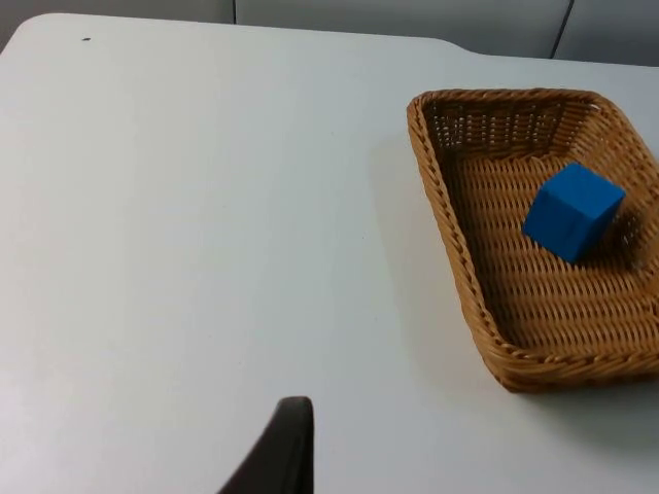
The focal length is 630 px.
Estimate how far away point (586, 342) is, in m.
0.470
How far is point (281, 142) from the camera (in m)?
0.618
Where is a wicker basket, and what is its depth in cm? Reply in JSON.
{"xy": [554, 324], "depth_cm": 47.9}
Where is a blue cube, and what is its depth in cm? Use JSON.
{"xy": [575, 205], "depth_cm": 48.8}
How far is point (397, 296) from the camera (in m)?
0.500
